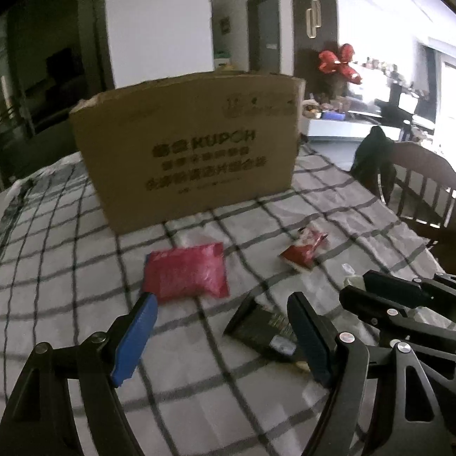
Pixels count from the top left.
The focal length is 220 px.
Operator: Compute the real length of the red packet @ 192,271. (in cm) Answer in JSON.
Robot: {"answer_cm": 7.3}
Operator: Could you estimate how far the red packet @ 192,271 is from the camera (cm)? Answer in JSON.
Robot: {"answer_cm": 17.1}
